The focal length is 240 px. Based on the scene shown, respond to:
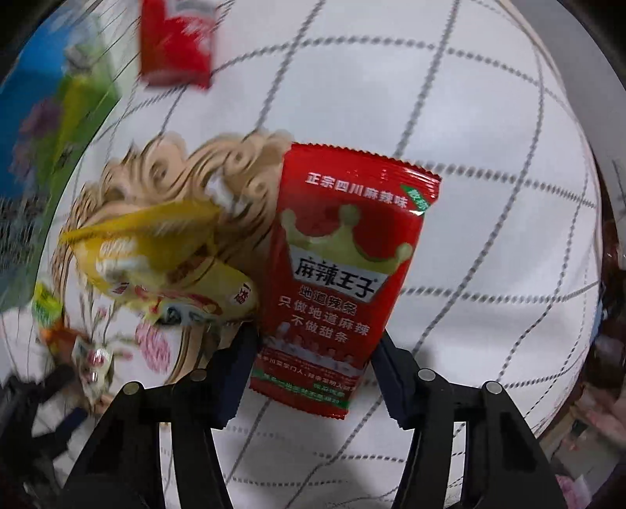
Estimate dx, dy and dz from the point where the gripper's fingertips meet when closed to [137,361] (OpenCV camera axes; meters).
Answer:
(-0.130, 0.035, 0.004)

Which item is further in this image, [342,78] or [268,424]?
[268,424]

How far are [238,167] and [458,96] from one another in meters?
0.087

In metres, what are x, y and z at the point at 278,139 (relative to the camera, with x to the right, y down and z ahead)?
(-0.012, -0.045, 0.078)

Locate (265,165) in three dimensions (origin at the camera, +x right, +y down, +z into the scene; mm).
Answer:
(-17, -36, 82)

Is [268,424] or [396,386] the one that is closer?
[396,386]

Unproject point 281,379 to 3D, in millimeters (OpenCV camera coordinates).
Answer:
(-15, 54, 105)

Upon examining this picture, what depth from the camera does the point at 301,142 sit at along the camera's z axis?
0.077m

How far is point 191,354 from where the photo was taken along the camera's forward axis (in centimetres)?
12.5

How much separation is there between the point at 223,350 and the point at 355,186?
7.3 centimetres

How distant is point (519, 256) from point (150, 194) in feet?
0.555

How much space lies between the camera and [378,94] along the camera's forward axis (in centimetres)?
6.5

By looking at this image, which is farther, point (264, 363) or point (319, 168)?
point (264, 363)

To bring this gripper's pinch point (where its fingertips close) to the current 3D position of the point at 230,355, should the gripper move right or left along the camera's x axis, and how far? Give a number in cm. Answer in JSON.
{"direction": "left", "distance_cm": 3.1}

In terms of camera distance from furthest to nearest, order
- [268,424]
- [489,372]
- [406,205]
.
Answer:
[268,424] > [489,372] > [406,205]

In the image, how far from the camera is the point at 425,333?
88 millimetres

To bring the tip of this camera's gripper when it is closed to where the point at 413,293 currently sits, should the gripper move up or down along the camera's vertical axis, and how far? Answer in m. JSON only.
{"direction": "up", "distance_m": 0.026}

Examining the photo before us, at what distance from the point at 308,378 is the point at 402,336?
45mm

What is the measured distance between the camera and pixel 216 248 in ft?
0.311

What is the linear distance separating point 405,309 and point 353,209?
0.149 feet

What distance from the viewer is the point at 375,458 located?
10.8cm

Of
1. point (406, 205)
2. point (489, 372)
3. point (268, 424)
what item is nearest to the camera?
point (406, 205)

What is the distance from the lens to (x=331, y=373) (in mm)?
94

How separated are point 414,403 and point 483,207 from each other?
0.072m

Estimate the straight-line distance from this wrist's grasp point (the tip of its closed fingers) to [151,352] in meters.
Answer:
0.113

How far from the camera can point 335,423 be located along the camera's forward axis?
0.362ft

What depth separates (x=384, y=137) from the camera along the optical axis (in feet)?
0.231
